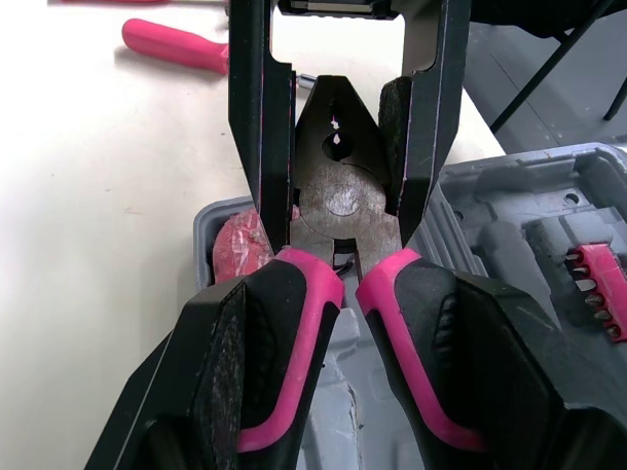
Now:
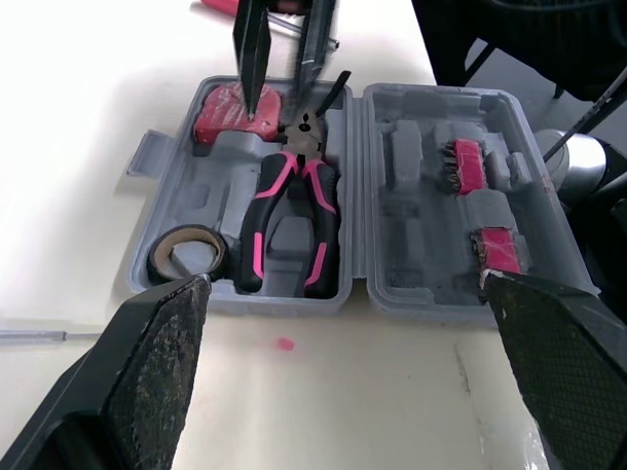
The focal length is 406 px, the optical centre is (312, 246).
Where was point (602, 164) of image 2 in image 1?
out of view
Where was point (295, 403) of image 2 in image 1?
out of view
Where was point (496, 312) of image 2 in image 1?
on the gripper
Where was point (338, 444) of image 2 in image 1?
out of view
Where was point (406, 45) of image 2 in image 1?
hidden
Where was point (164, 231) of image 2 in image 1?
out of view
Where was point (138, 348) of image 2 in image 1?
on the gripper
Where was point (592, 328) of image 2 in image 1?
on the gripper
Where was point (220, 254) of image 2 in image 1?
out of view
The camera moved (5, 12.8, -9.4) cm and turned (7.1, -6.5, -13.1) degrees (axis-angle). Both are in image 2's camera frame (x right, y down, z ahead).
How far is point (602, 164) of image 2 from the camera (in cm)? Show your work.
Same point in image 1: out of view, so can't triangulate
Estimated depth ≈ 37.7 cm
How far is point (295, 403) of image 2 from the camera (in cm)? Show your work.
Same point in image 1: out of view, so can't triangulate
Estimated depth ≈ 18.1 cm
